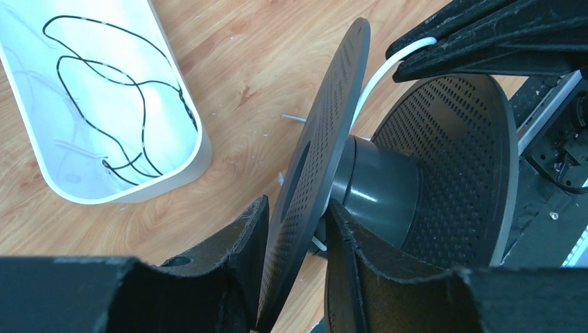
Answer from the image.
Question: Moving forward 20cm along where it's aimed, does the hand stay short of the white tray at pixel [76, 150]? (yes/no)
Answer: no

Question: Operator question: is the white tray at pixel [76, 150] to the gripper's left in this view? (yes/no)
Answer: yes

